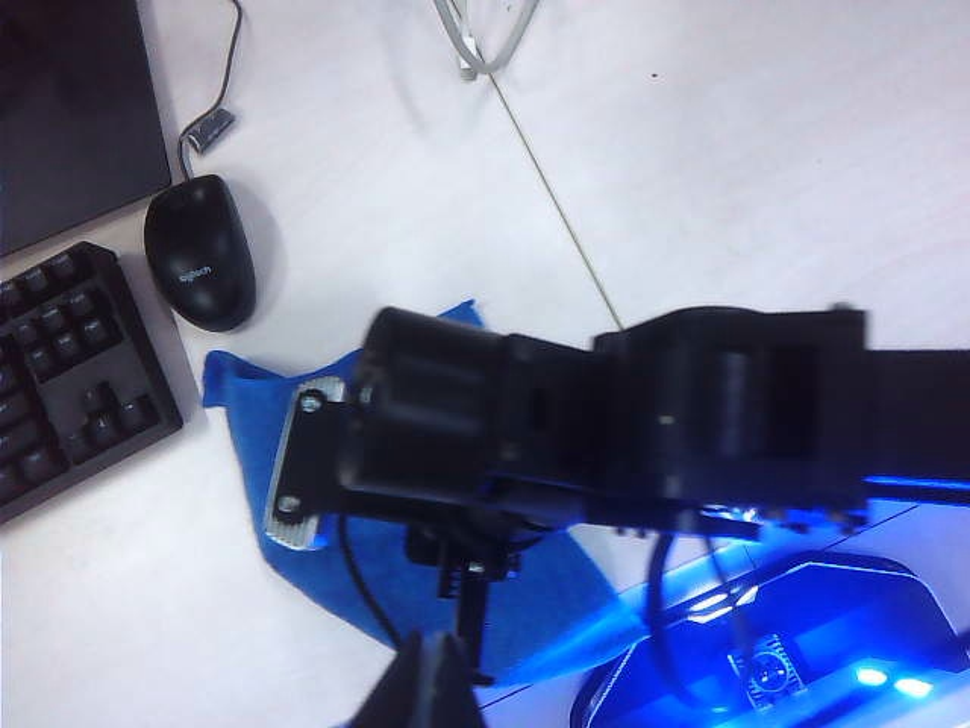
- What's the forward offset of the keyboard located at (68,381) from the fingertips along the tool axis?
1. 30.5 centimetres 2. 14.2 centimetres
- 1.
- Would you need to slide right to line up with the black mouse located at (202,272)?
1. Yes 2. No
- 2.
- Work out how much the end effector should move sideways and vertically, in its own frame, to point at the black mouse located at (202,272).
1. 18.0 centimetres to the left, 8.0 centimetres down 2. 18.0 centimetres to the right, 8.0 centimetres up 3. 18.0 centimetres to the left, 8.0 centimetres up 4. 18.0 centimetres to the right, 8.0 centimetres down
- 1.
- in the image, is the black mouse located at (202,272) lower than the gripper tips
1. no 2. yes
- 1.
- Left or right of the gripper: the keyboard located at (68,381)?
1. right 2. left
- 2.
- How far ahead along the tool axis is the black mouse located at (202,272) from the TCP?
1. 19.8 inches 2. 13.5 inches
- 2.
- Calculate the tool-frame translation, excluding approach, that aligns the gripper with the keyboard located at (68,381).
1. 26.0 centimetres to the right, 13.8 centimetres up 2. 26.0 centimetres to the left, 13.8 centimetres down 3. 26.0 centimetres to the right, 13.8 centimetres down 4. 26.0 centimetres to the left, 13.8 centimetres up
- 2.
